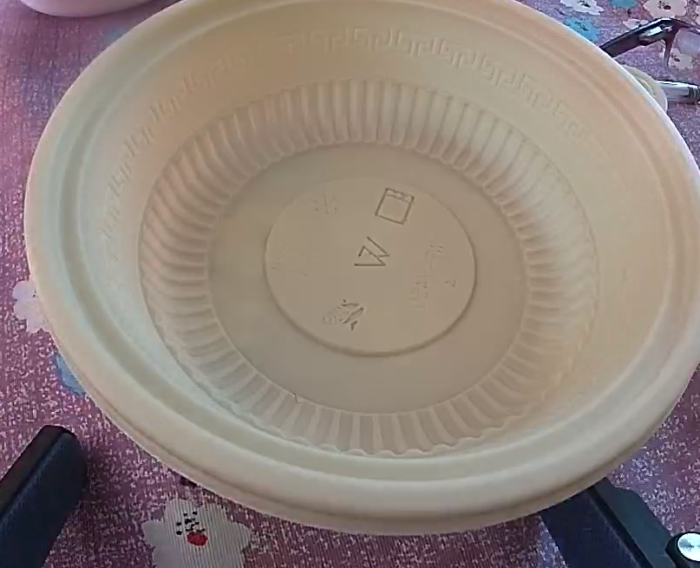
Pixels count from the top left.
Could you estimate how far the spot at (13, 186) is from the camera?
(A) 3 inches (B) 6 inches
B
Could you estimate how far the spot at (194, 294) is from the camera?
(A) 2 inches (B) 5 inches (C) 7 inches (D) 4 inches
B
Could you estimate how far the spot at (585, 234) is from the camera?
(A) 7 inches (B) 5 inches (C) 11 inches
B
Could you estimate how far the spot at (649, 418) is from the camera?
(A) 3 inches (B) 2 inches (C) 5 inches
A
Could you estimate how far the spot at (456, 431) is from the camera?
(A) 14 inches (B) 24 inches (C) 5 inches (D) 8 inches
C
